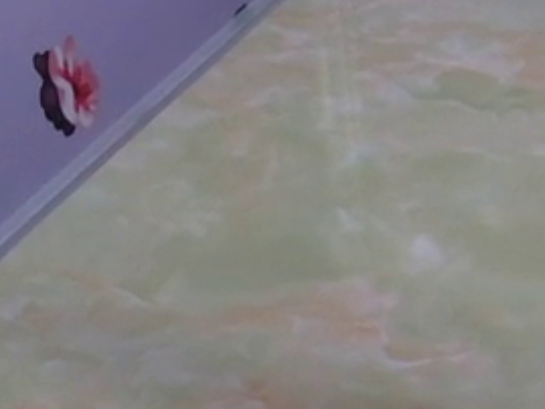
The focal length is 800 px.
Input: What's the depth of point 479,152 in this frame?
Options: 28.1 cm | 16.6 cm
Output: 28.1 cm
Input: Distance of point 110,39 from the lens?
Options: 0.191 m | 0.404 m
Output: 0.404 m
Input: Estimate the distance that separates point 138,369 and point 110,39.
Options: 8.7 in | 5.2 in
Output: 8.7 in
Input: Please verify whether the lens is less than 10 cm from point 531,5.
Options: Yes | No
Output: No
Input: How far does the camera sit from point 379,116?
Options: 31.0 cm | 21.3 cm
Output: 31.0 cm
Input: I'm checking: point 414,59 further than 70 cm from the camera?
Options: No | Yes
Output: No
